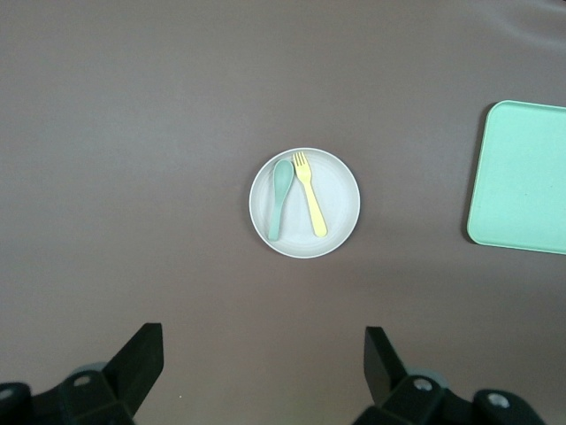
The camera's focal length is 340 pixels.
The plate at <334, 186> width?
20.1 cm, roughly.
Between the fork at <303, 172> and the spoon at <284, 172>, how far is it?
It's about 3.6 cm.
